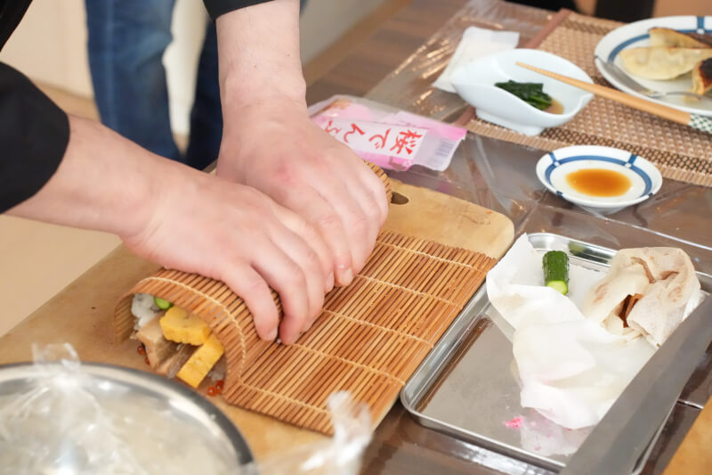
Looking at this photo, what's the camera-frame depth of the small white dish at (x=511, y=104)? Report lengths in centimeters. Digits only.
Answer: 102.4
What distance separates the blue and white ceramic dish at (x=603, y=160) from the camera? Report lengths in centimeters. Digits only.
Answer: 99.5
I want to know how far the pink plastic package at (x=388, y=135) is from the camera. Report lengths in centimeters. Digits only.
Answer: 100.5
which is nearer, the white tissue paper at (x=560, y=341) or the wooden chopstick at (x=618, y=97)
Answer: white tissue paper
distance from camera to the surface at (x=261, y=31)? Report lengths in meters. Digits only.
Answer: 0.920
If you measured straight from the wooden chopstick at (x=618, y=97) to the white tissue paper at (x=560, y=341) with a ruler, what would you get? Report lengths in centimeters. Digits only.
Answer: 30.4
